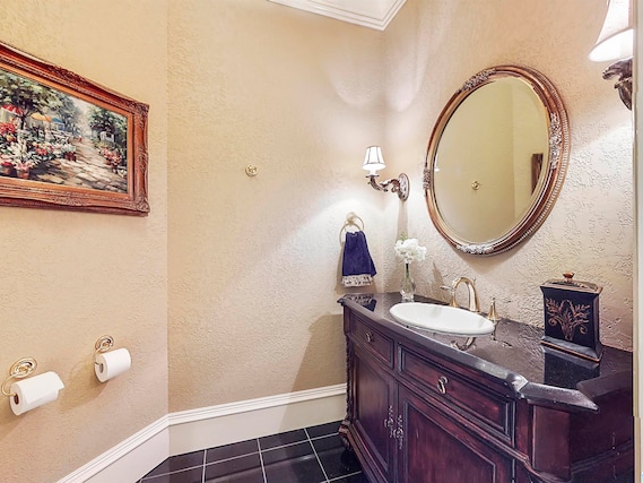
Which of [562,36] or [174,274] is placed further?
[174,274]

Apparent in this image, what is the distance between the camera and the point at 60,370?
1184mm

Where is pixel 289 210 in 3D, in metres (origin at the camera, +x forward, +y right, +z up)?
(1.92, -0.22, 0.21)

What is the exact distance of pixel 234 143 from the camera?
5.88ft

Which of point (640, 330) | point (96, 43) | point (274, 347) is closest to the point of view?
point (640, 330)

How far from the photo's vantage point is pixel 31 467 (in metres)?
1.10

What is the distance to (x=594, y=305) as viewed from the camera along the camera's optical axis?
89cm

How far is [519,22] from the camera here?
1260 mm

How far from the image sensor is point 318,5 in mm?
1973

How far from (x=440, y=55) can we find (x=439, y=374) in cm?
172

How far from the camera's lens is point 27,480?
109 centimetres

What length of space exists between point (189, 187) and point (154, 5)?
1.02 meters

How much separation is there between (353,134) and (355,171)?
0.28m

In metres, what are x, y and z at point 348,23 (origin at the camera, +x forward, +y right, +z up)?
(2.09, 0.19, 1.59)

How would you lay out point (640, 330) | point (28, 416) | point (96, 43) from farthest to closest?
point (96, 43) > point (28, 416) > point (640, 330)

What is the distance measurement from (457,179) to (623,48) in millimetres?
773

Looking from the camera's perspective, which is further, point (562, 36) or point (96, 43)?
point (96, 43)

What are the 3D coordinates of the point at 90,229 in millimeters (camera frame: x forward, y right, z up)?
(1289, -1086, 58)

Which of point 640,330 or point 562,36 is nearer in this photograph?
point 640,330

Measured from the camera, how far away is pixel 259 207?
185 centimetres

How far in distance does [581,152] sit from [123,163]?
198cm

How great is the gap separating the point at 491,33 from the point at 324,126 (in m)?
1.02

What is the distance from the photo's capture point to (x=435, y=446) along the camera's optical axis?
40.0 inches
